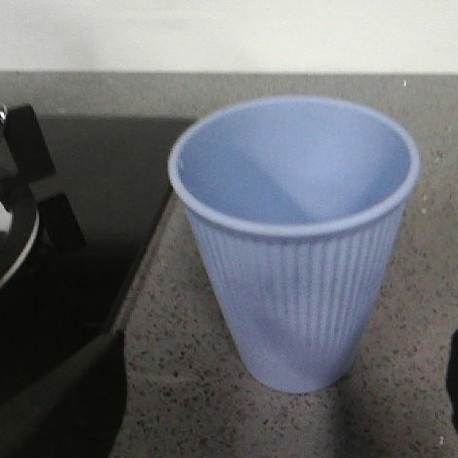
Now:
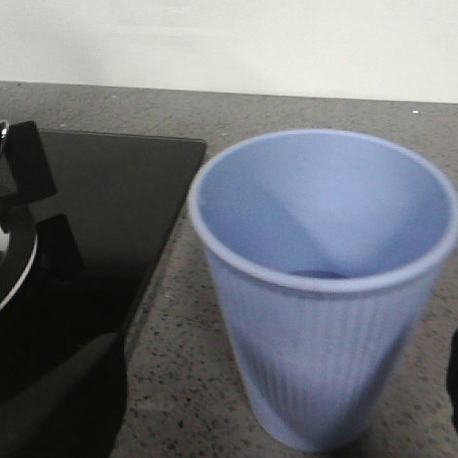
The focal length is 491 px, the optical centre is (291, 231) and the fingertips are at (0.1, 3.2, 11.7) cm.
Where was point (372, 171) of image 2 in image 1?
[343, 134]
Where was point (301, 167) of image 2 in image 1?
[277, 132]
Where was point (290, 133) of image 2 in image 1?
[266, 102]
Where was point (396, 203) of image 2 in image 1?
[365, 162]
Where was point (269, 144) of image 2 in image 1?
[246, 113]
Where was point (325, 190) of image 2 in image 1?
[301, 153]
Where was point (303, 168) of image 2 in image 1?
[278, 133]
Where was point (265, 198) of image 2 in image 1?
[244, 163]
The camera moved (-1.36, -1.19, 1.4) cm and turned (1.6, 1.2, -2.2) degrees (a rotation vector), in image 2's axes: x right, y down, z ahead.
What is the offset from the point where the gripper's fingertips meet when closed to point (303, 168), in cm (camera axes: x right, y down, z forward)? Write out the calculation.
In image 1: (278, 133)
Lens distortion: small
With the camera's turn undone = (278, 133) rotated by (-1.6, -1.2, 2.2) degrees = (271, 146)
Parallax in x = 271 − 303 = -32 px
Pixels from centre = 271 − 291 = -20 px
Depth = (focal length × move right − pixels from centre × move ahead) ÷ parallax = (491 × (-1.36) − (-20) × 1.4) ÷ (-32) = (-667.76 − (-28)) ÷ (-32) = -639.76 ÷ (-32) = 20.0 cm
Right of the camera = (x − centre x) × depth ÷ focal length = (303 − 291) × 20.0 ÷ 491 = 0.5 cm
Down from the camera = (y − centre y) × depth ÷ focal length = (168 − 231) × 20.0 ÷ 491 = -2.6 cm
Offset = (right, down, depth) − fingertips = (0.5, -2.6, 20.0) − (0.1, 3.2, 11.7) = (0.4, -5.8, 8.3) cm
If I closed now, would that point be between the fingertips? no
